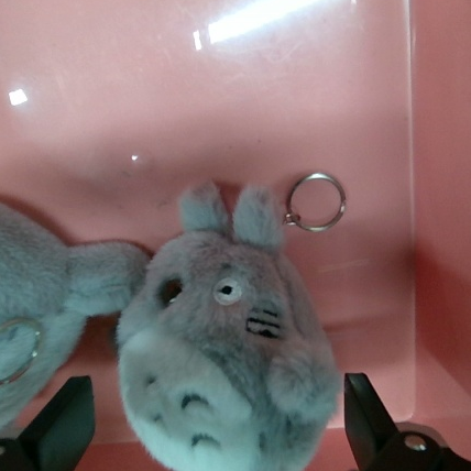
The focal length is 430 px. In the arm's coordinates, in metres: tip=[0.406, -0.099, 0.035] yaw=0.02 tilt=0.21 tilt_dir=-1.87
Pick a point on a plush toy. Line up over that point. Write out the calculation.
Plush toy: at (230, 379)
Spot straight below the gripper: (218, 382)
Gap right in the image ≈ 0.007 m
Gap up in the image ≈ 0.021 m
Image right, in the arm's axes = (cos(yaw), sin(yaw)) = (cos(0.02), sin(0.02)) = (1.000, 0.020)
Image up, in the arm's axes = (-sin(yaw), cos(yaw)) = (-0.020, 1.000)
Move = gap right * image right + gap up * image up = 0.007 * (1.000, 0.020) + 0.021 * (-0.020, 1.000) = (0.007, 0.021) m
Target = tip + move = (0.406, -0.099) + (0.007, 0.021) = (0.413, -0.078) m
Length of the move = sqrt(0.007^2 + 0.021^2) = 0.022 m
Lined up already (within 0.02 m)? 0.022 >= 0.02, so no
